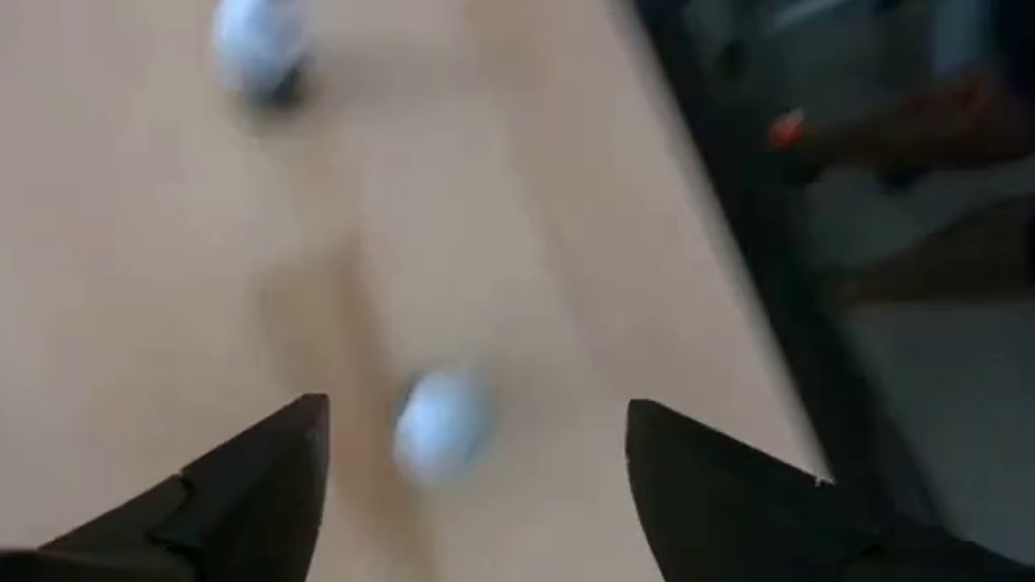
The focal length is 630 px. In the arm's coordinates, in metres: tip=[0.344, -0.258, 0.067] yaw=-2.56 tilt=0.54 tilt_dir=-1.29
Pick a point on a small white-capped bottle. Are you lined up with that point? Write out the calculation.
Small white-capped bottle: pixel (442, 423)
Where the gripper would land: (470, 430)
Offset right in the picture ≈ -0.005 m
Offset up in the picture ≈ 0.002 m
Picture right, in the arm's axes = (cos(yaw), sin(yaw)) = (cos(-2.56), sin(-2.56)) = (-0.836, -0.549)
Picture up, in the arm's axes = (-sin(yaw), cos(yaw)) = (0.549, -0.836)
Move = offset right · picture right + offset up · picture up = -0.005 · (-0.836, -0.549) + 0.002 · (0.549, -0.836) = (0.005, 0.001) m
Target = tip + move = (0.344, -0.258) + (0.005, 0.001) = (0.349, -0.257) m
Distance to move = √(0.005² + 0.001²) = 0.005 m
Lined up (within 0.02 m)? 0.005 < 0.02, so yes
